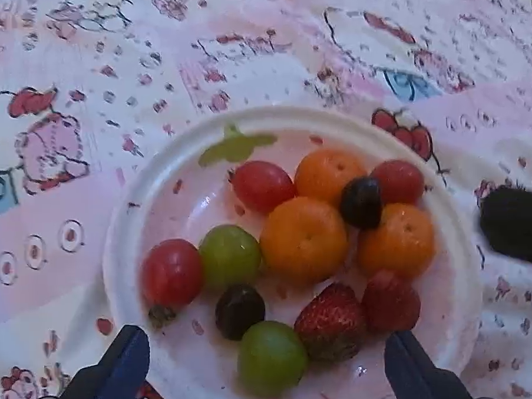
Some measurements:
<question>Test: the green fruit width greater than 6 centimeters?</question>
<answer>No.</answer>
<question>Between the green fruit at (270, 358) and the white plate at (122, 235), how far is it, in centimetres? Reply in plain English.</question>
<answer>The distance of the white plate from the green fruit is about 9.2 centimeters.</answer>
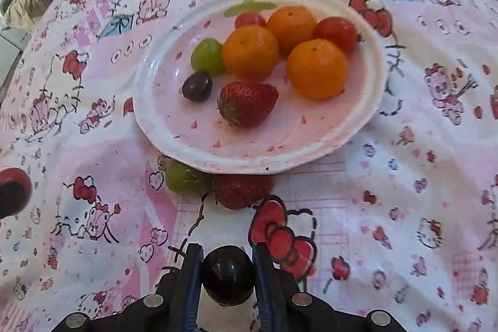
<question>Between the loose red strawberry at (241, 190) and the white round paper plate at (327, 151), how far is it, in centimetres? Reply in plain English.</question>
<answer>The distance of the white round paper plate from the loose red strawberry is about 5.5 centimeters.</answer>
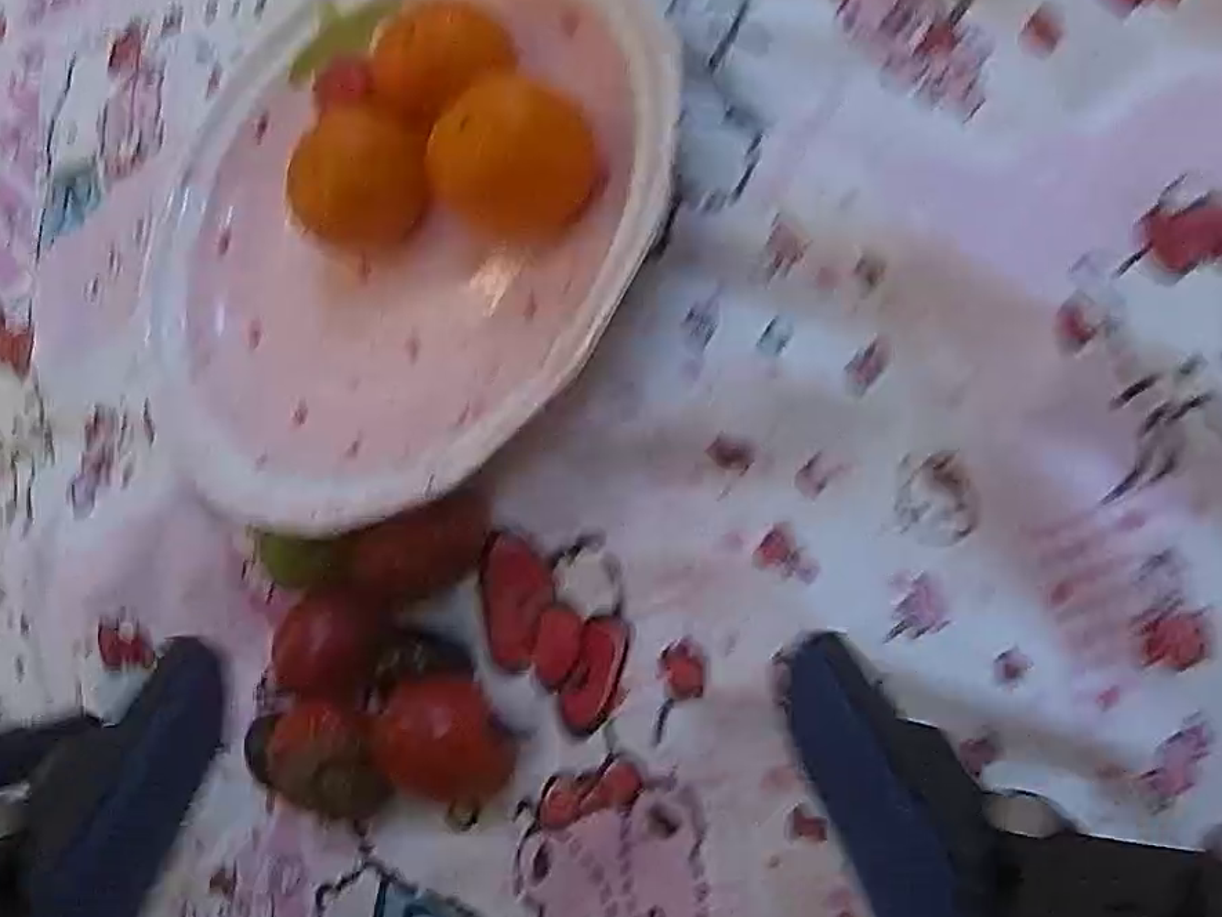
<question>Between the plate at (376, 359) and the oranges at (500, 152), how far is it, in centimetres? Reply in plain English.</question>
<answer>The distance of the oranges from the plate is about 7.8 centimeters.</answer>
